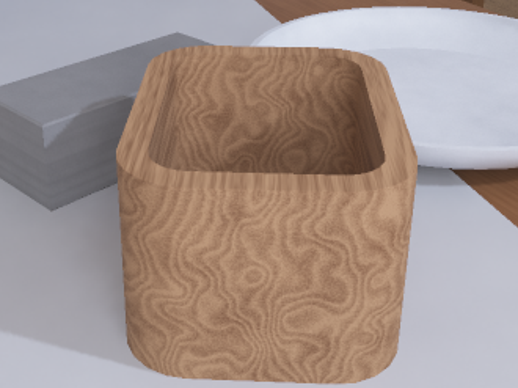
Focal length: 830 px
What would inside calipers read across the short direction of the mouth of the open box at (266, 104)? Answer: 6.6 centimeters
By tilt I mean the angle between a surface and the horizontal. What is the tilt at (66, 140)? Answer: 90°
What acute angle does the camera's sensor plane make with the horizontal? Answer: 60°
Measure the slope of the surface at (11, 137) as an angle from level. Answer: 90°
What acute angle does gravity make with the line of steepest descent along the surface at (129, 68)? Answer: 90°
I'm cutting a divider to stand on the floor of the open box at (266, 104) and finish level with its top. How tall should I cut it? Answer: 5.4 centimeters
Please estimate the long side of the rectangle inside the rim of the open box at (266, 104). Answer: 9.0 centimeters
